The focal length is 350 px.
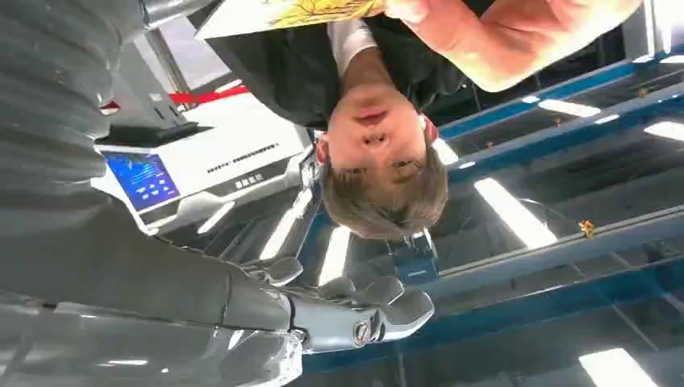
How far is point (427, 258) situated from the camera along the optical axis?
2.14 m

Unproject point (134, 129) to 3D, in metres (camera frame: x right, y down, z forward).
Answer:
(-0.713, -0.229, 1.188)

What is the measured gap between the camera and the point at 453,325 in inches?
85.21

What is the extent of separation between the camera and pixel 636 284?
6.494 feet

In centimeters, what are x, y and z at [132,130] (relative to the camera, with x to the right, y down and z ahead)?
(-71.9, -22.6, 118.8)

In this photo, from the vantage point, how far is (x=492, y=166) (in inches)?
152.64

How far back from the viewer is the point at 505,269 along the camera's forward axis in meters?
2.27

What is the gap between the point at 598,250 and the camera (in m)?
2.15

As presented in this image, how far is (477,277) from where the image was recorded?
2.30m

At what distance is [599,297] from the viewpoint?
6.607 ft

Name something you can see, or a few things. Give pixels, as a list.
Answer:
- card (291, 12)
